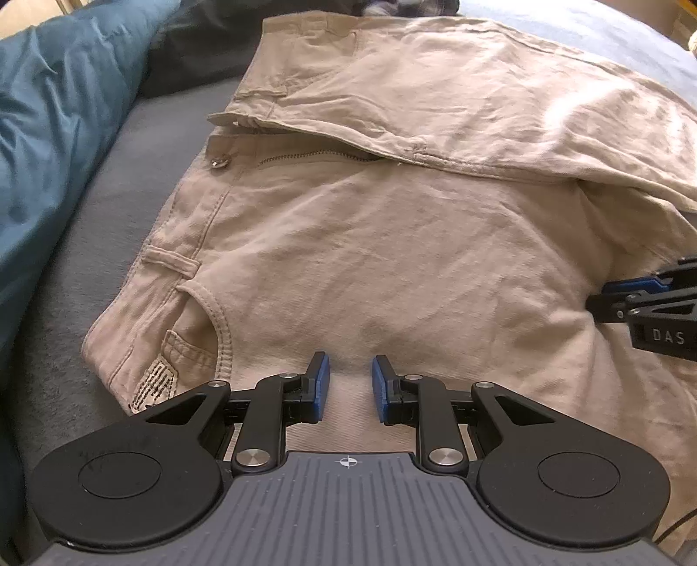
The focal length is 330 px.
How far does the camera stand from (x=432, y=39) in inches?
10.26

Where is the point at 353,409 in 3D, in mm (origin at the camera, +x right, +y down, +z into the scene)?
(2, 57, 154)

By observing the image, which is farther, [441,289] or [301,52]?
[301,52]

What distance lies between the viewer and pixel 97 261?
215 mm

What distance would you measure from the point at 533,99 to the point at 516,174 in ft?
0.31

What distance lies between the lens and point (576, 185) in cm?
17.1

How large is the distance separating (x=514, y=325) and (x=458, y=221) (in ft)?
0.22

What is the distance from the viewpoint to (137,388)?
162 millimetres

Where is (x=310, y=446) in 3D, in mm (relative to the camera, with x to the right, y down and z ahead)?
(-19, 76, 149)

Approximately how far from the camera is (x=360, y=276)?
0.17 metres

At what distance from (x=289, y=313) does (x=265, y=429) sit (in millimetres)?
100

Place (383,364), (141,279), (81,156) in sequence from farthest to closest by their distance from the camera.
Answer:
(81,156) → (141,279) → (383,364)

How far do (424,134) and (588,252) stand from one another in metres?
0.13

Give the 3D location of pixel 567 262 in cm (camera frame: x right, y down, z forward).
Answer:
(12.8, -1.8, 16.1)

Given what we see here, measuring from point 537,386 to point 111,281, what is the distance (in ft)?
0.96

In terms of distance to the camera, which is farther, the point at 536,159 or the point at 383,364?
the point at 536,159

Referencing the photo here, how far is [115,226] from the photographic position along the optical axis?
0.22 metres

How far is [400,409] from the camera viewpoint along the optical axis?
10.0 cm

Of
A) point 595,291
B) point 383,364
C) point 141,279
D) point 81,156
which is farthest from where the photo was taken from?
point 81,156

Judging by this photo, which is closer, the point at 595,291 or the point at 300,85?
the point at 595,291

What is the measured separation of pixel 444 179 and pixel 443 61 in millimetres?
158

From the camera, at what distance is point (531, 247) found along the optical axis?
0.549 ft

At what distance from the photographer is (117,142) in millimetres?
268
